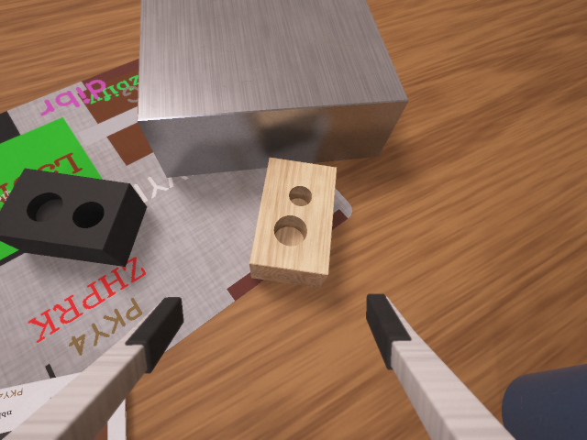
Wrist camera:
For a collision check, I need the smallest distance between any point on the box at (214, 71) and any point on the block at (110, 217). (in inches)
1 inch
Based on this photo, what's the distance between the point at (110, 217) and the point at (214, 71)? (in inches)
5 inches
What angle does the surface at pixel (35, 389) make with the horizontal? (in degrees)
16 degrees
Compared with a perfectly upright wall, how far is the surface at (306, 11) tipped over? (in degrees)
90 degrees
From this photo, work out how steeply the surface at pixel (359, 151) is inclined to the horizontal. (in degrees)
90 degrees
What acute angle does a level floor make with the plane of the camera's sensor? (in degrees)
25 degrees
